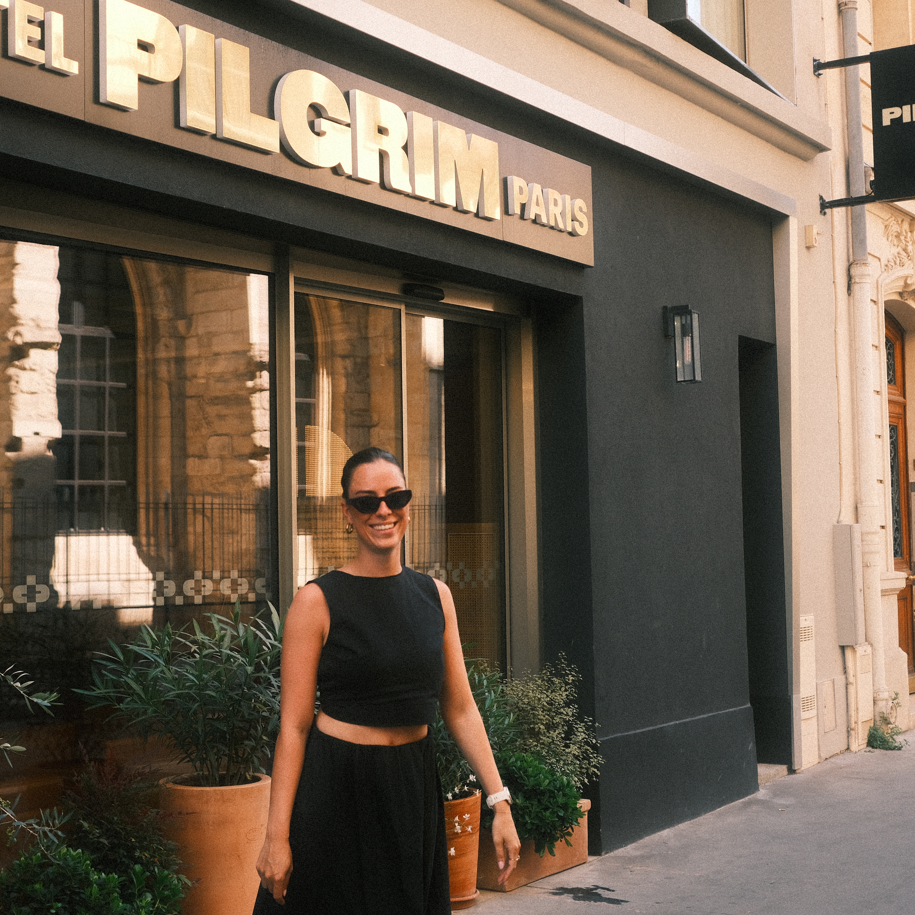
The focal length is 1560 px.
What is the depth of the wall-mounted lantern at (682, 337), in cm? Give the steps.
Endpoints: (680, 305), (684, 382)
True size ≈ 39.3 cm
Size in the image = √((684 - 680)² + (382 - 305)²) = 77 px
Distance = focal length × true size / size in the image = 1560 × 39.3 / 77 = 796.2 cm
